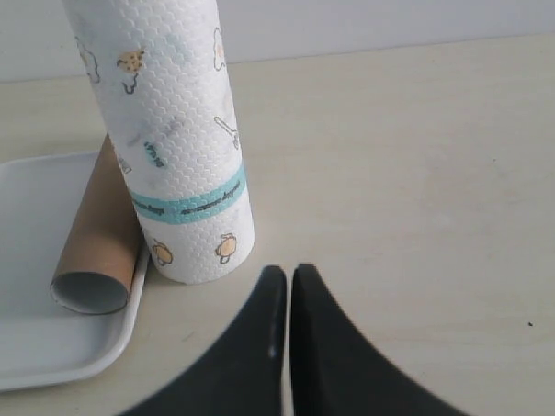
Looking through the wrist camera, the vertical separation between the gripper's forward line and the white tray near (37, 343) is 14.5 centimeters down.
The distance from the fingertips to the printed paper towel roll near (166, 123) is 16.9 centimeters.
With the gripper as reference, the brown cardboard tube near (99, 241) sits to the left.
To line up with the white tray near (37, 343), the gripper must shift left.
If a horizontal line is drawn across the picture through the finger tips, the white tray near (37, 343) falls below it.
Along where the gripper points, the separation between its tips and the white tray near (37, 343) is 15.3 centimeters.
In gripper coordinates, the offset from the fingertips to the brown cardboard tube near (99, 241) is 13.3 centimeters left, 8.3 centimeters down and 18.4 centimeters forward.
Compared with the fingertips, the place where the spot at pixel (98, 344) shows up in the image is lower.
